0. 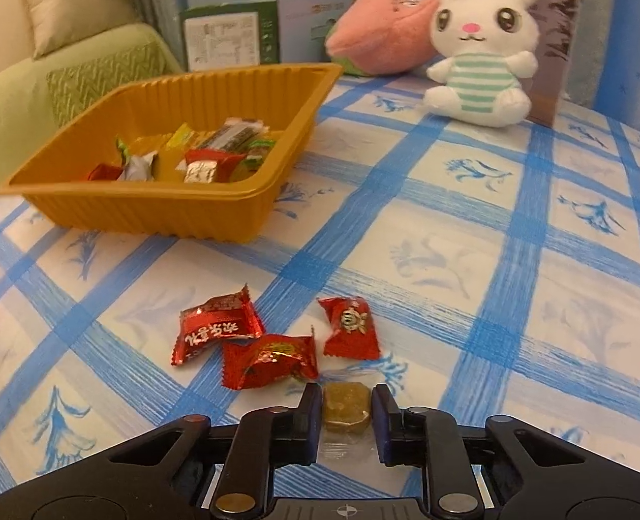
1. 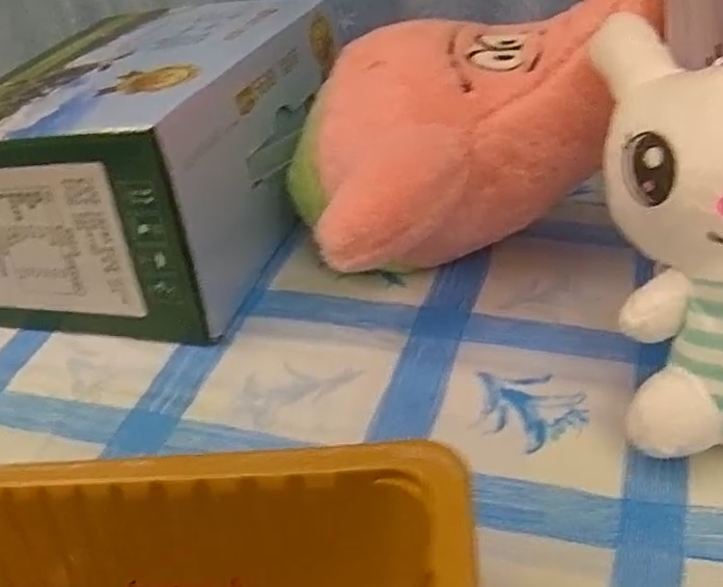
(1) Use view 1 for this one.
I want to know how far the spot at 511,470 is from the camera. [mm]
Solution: 320
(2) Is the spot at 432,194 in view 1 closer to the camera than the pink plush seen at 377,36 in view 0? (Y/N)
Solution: Y
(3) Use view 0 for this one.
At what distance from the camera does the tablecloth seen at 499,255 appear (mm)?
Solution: 230
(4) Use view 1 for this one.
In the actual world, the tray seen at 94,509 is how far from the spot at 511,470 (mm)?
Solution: 172
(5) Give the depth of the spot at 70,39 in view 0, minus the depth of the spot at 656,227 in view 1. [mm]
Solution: 671
